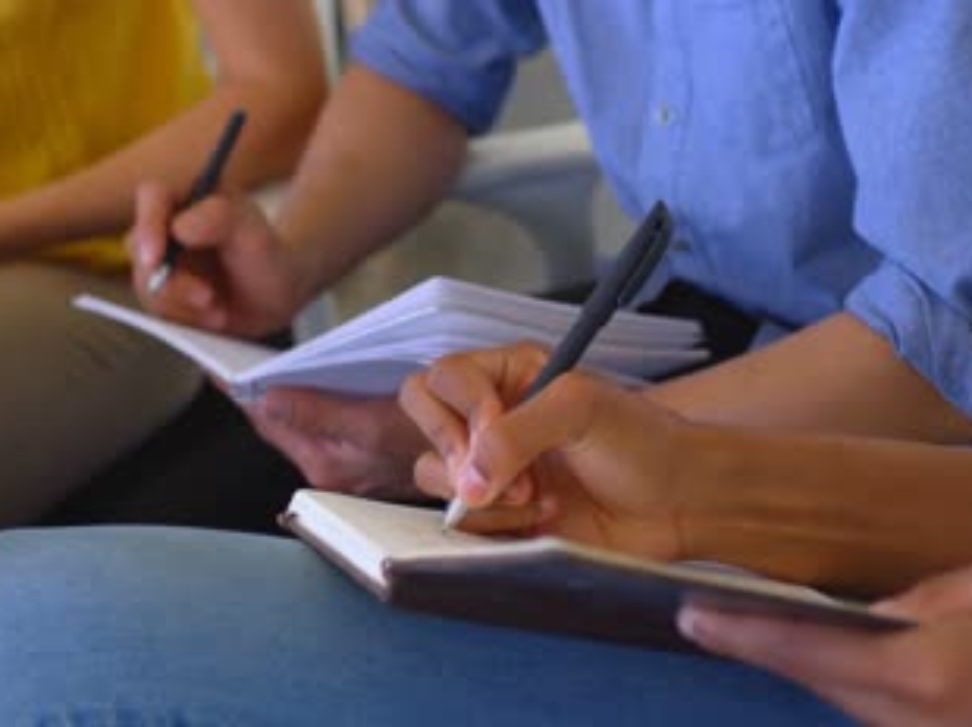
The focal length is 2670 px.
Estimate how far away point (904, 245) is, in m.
0.977
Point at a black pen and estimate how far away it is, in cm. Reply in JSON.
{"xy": [597, 311], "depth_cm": 95.7}
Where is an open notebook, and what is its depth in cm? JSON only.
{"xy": [421, 339], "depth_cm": 99.6}
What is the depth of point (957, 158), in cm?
95.7
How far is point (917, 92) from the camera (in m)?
0.959
